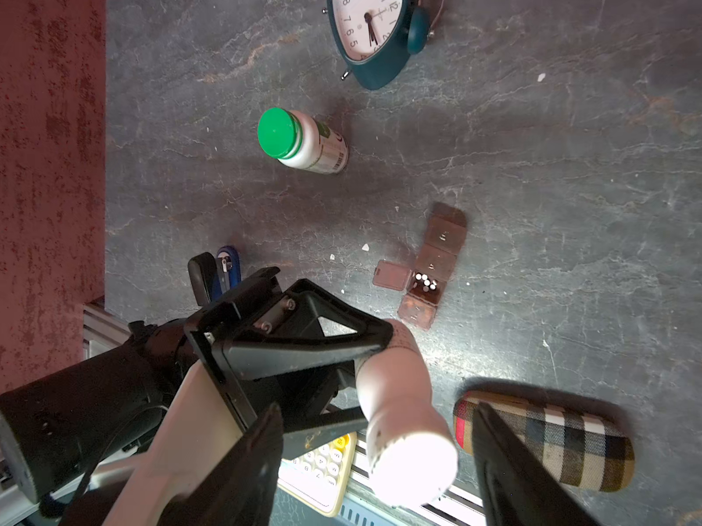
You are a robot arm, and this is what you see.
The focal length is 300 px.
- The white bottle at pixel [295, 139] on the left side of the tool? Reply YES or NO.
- YES
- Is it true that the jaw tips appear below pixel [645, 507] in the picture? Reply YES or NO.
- NO
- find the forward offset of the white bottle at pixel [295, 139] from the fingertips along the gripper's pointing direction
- approximately 22.0 centimetres
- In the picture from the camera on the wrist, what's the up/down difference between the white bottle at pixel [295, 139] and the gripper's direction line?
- 5.5 centimetres up
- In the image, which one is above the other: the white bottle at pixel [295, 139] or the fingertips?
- the white bottle at pixel [295, 139]
